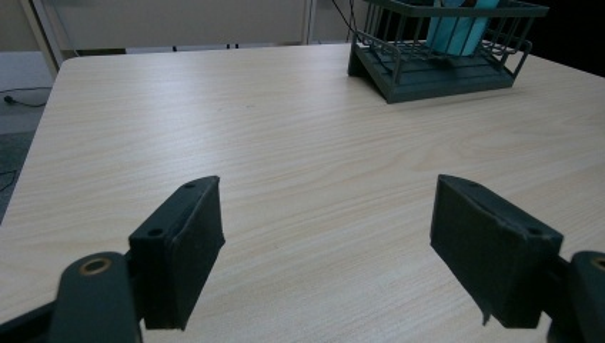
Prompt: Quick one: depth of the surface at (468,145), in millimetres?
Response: 326 mm

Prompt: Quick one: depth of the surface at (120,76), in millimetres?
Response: 386 mm

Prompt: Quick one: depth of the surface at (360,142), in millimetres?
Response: 310 mm

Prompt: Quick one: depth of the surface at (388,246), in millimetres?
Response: 204 mm

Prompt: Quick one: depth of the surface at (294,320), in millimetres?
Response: 159 mm

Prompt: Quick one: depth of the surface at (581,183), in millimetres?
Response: 288 mm

